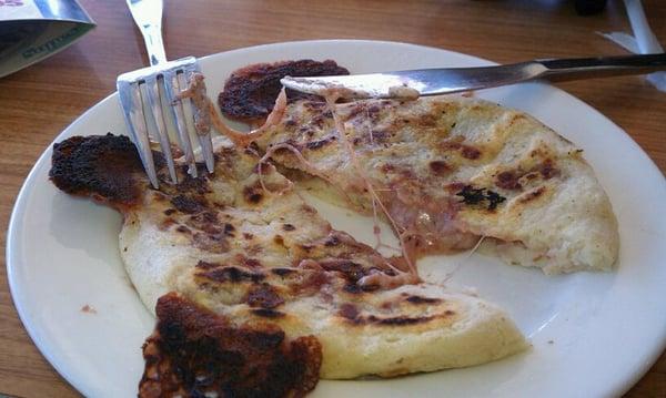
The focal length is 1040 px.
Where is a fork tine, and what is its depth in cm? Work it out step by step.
Location: (160, 123)
Edges: (149, 79), (174, 183)
Apparent size = sqrt((174 - 149)**2 + (183 - 79)**2) = 107 px
Real size ~ 3.7 cm
Distance = focal length * real size / apparent size = 1040 * 3.7 / 107 = 36.0 cm
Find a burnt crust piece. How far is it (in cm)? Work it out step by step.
Location: (266, 87)
Edges: (219, 104), (336, 63)
Apparent size = sqrt((336 - 219)**2 + (104 - 63)**2) = 124 px
Real size ~ 4.9 cm
Distance = focal length * real size / apparent size = 1040 * 4.9 / 124 = 41.1 cm
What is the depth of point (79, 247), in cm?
34.1
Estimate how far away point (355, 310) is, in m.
0.314
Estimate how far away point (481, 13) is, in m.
0.506
